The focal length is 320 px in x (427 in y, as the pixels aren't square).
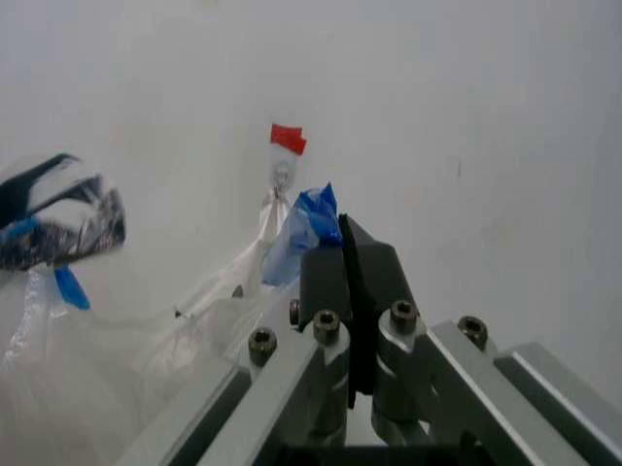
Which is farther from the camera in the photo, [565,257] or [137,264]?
[137,264]

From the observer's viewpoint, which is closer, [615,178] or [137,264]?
[615,178]

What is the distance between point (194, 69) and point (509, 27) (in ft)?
1.64

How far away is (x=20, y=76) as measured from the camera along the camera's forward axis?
60.0 centimetres

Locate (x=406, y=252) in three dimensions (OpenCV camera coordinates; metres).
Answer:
(0.142, 0.018, 0.454)

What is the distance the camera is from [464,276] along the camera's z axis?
1.438 ft

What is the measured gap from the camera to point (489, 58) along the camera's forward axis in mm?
461

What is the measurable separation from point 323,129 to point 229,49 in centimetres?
19.7

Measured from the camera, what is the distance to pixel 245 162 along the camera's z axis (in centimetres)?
51.0

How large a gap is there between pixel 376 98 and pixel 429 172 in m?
0.12

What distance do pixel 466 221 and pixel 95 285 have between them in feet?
1.96

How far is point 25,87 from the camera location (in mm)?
596

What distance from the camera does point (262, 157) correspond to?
19.92 inches

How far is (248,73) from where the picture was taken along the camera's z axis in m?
0.52

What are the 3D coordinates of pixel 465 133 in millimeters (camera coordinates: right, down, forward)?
(228, -113, 457)

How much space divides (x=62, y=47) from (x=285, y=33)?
1.422 feet

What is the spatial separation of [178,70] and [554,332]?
0.65 meters

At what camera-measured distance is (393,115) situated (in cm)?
47.7

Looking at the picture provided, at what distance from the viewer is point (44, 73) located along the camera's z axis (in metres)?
0.59

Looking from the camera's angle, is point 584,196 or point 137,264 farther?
point 137,264

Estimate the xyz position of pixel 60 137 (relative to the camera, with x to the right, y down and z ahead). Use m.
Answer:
(-0.455, -0.137, 0.573)
